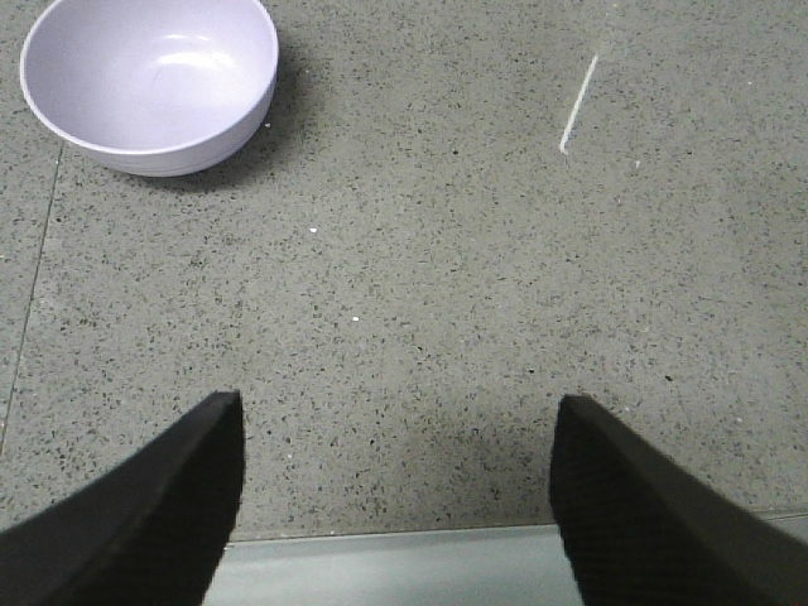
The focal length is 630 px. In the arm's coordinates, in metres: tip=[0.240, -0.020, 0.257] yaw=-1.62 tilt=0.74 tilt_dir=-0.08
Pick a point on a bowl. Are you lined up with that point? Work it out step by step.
Bowl: at (158, 87)
Where the gripper would land, going straight down: (382, 493)
Error right in the picture ≈ -0.141 m
Error up in the picture ≈ 0.234 m
Picture right, in the arm's axes = (cos(yaw), sin(yaw)) = (cos(-1.62), sin(-1.62)) = (-0.049, -0.999)
Picture up, in the arm's axes = (-sin(yaw), cos(yaw)) = (0.999, -0.049)
Move = error right * picture right + error up * picture up = -0.141 * (-0.049, -0.999) + 0.234 * (0.999, -0.049) = (0.241, 0.129) m
Target = tip + move = (0.240, -0.020) + (0.241, 0.129) = (0.481, 0.109) m
Length of the move = sqrt(0.241^2 + 0.129^2) = 0.273 m
Lined up (within 0.02 m)? 0.273 >= 0.02, so no
